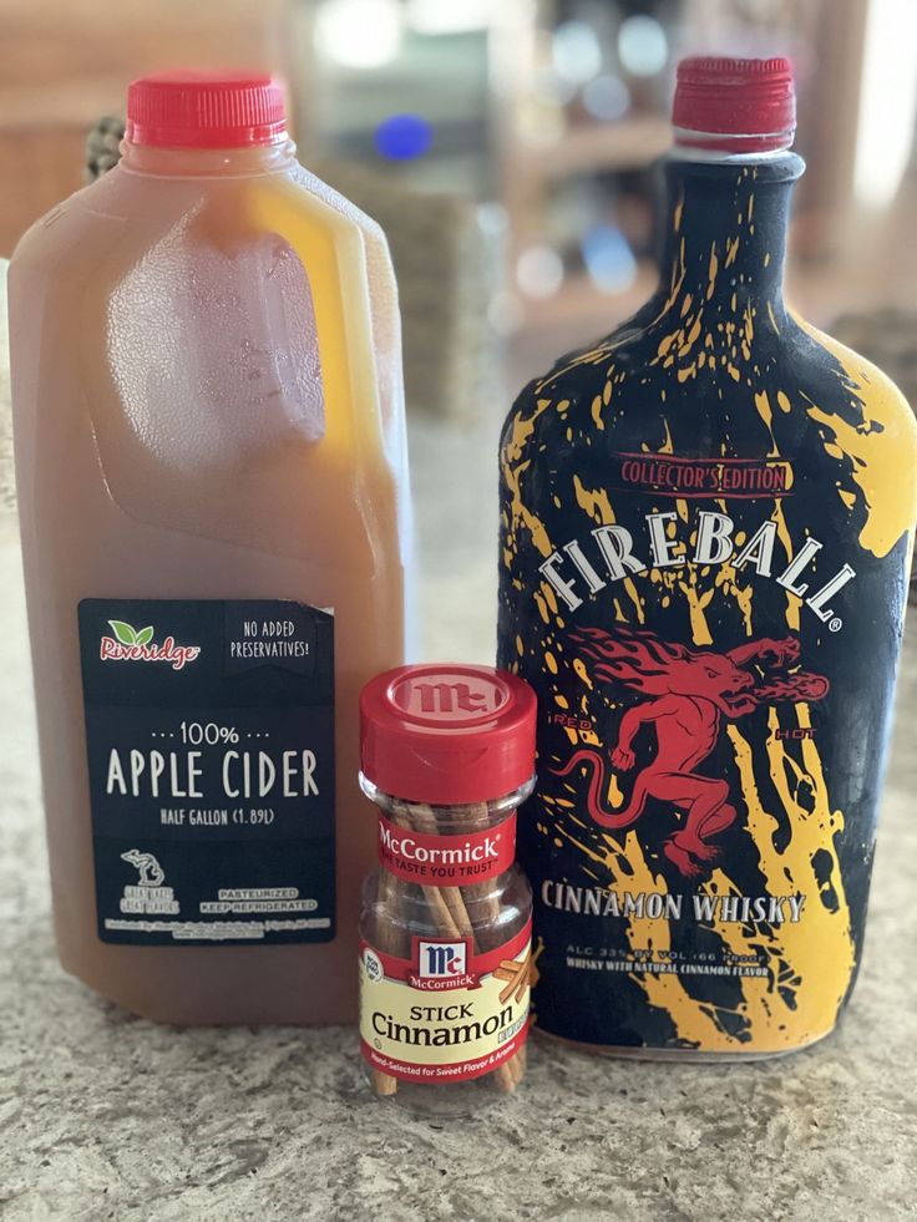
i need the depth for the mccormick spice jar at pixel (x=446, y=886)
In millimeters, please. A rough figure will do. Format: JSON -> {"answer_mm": 547}
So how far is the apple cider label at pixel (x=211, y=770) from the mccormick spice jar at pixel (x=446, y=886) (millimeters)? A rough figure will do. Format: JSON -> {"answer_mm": 70}
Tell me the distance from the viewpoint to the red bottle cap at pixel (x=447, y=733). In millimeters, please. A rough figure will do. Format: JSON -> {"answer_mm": 533}
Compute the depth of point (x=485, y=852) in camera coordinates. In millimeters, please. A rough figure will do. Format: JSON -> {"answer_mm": 544}
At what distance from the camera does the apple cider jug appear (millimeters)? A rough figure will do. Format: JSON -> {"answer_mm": 554}
